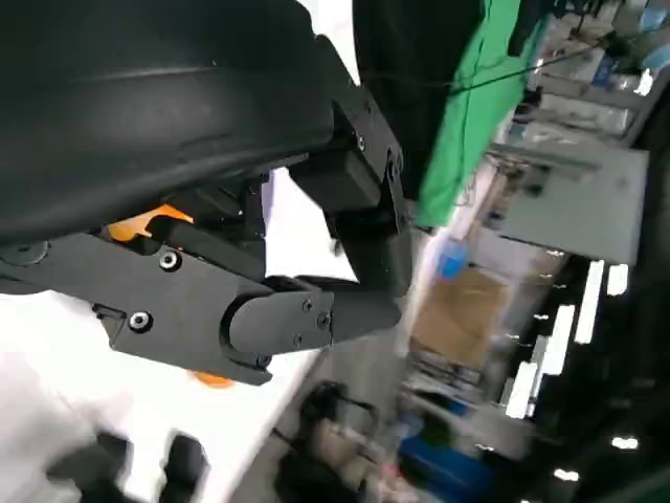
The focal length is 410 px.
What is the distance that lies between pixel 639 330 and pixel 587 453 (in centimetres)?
119.8

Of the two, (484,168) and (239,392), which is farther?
(484,168)

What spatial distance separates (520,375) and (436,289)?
3866 mm

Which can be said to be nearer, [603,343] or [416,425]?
[603,343]

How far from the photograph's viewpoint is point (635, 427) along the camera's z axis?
3.262 m

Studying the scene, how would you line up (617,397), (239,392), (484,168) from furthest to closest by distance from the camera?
(617,397), (484,168), (239,392)

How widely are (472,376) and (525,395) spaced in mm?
584

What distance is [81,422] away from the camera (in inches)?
12.26

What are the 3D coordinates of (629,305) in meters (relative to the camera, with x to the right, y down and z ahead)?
(2.686, 0.488, 3.790)

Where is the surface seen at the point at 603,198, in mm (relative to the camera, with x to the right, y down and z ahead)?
(771, -161, 1198)

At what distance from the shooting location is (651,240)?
12.291 feet

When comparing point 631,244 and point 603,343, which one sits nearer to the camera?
point 631,244

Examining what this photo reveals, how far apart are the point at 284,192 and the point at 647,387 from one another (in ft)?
12.999

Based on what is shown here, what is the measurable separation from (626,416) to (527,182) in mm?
3159

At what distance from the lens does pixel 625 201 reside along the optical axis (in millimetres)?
1177

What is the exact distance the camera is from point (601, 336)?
4.048 m

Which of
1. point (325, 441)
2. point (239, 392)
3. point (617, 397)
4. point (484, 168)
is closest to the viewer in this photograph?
point (239, 392)

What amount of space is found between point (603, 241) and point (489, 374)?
411.3cm

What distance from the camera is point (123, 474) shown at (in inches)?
10.81

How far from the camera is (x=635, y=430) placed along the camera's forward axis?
10.666ft

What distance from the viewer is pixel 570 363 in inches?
173.83

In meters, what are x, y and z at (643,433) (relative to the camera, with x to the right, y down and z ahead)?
(2.366, 1.414, 3.184)

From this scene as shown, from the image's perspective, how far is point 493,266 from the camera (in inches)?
213.68
